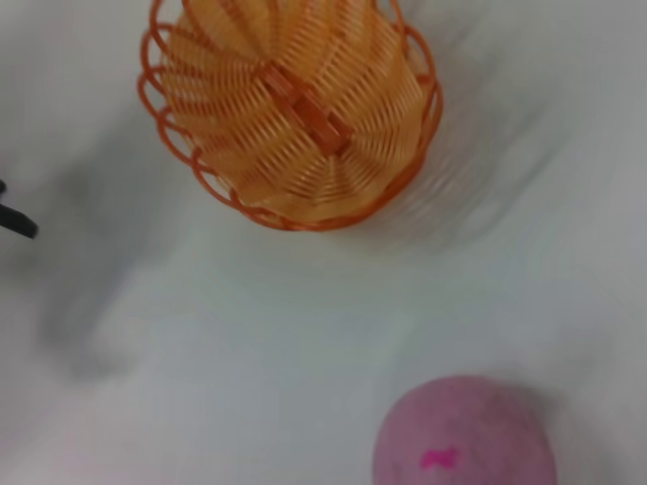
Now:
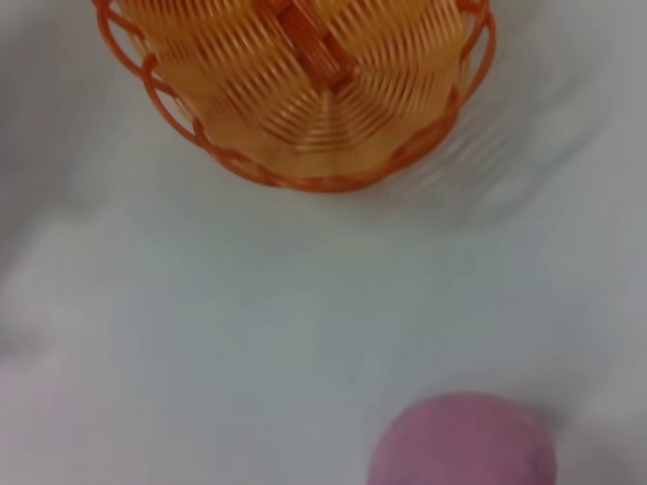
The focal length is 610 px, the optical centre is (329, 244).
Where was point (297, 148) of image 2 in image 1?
[313, 200]
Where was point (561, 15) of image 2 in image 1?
[512, 71]
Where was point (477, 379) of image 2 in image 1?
[473, 368]
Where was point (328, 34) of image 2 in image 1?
[331, 114]
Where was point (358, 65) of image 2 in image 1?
[354, 133]
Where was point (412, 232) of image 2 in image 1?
[411, 256]
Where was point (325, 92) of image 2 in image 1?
[330, 156]
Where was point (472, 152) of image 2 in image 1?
[452, 186]
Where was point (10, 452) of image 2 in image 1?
[114, 468]
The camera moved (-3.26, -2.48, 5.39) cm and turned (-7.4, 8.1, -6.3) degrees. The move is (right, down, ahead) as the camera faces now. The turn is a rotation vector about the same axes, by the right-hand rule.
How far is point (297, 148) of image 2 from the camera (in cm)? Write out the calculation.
Same point in image 1: (313, 200)
Lens distortion: small
Corrected for the turn = (313, 200) rotated by (7.4, -8.1, 6.3) degrees = (234, 112)
Parallax in x = 234 − 297 = -63 px
Pixels from centre = 234 − 329 = -95 px
Depth = (focal length × move right − pixels from centre × move ahead) / parallax = (610 × (-3.26) − (-95) × 5.39) / (-63) = (-1988.6 − (-512.05)) / (-63) = -1476.55 / (-63) = 23.4 cm
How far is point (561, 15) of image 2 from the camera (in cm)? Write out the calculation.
Same point in image 1: (512, 71)
Lens distortion: small
Corrected for the turn = (512, 71) rotated by (7.4, -8.1, 6.3) degrees = (449, 7)
Parallax in x = 449 − 561 = -112 px
Pixels from centre = 449 − 329 = 120 px
Depth = (focal length × move right − pixels from centre × move ahead) / parallax = (610 × (-3.26) − 120 × 5.39) / (-112) = (-1988.6 − 646.8) / (-112) = -2635.4 / (-112) = 23.5 cm
